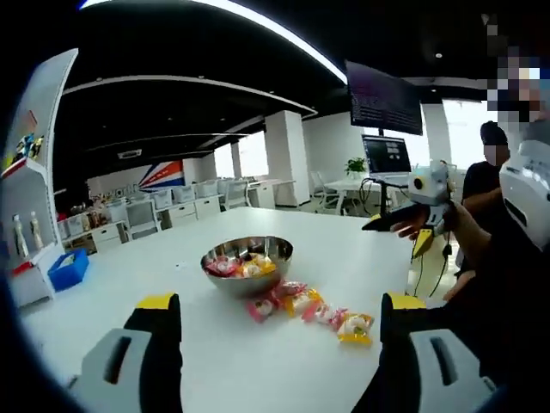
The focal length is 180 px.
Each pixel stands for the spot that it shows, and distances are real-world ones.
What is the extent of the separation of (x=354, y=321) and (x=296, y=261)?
0.278 meters

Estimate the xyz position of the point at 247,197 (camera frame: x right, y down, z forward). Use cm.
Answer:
(-56.9, -20.4, 303.3)

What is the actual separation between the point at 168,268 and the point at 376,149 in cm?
110.2

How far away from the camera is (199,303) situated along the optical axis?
33.1cm

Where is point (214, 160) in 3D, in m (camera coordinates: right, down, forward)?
(-2.556, -1.865, 6.399)

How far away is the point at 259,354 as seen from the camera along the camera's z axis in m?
0.206

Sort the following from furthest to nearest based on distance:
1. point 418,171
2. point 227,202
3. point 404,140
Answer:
point 227,202, point 404,140, point 418,171

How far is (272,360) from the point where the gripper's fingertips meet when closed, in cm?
18.2

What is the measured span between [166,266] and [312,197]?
4.650 m

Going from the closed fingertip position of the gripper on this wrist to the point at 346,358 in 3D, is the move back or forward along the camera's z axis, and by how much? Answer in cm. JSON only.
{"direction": "forward", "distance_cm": 5.4}

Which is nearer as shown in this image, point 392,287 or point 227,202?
point 392,287

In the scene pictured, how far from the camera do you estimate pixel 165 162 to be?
20.609 ft

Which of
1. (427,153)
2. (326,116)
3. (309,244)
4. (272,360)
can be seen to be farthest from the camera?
(326,116)

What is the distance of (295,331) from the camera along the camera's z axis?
0.250 m

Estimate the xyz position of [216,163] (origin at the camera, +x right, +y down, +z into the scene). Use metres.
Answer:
(-2.469, -1.751, 6.379)

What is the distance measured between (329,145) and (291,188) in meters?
1.757

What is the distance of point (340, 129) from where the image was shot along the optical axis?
14.577ft

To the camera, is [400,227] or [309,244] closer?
[400,227]

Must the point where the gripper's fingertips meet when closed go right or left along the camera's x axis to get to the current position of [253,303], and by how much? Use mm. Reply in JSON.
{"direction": "left", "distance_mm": 50}

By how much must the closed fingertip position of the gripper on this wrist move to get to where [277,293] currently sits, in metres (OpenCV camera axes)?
(-0.006, 0.119, 0.214)

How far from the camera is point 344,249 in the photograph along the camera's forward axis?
0.522 m

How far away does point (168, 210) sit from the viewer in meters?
2.055

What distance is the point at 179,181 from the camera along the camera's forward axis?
6430 millimetres

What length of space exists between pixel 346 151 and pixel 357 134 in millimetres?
557

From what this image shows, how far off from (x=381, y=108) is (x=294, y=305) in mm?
959

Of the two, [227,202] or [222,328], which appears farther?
[227,202]

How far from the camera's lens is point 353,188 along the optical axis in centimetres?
214.1
